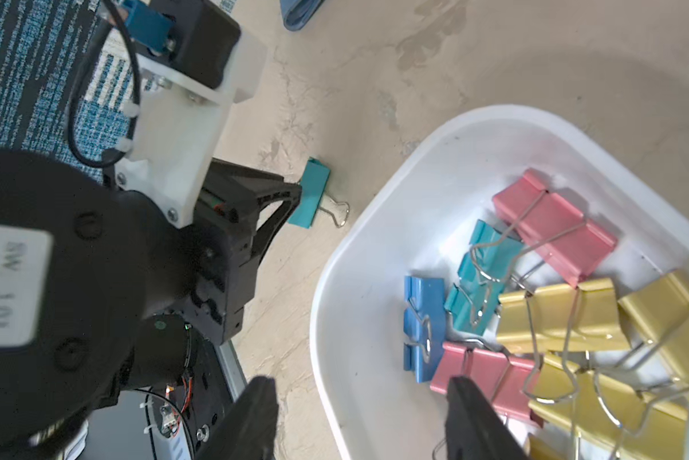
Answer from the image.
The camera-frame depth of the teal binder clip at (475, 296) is 0.19 metres.
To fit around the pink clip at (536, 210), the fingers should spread 0.03 metres.
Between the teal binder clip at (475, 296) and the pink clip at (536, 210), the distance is 0.05 metres.
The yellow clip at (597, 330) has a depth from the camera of 0.16 metres.
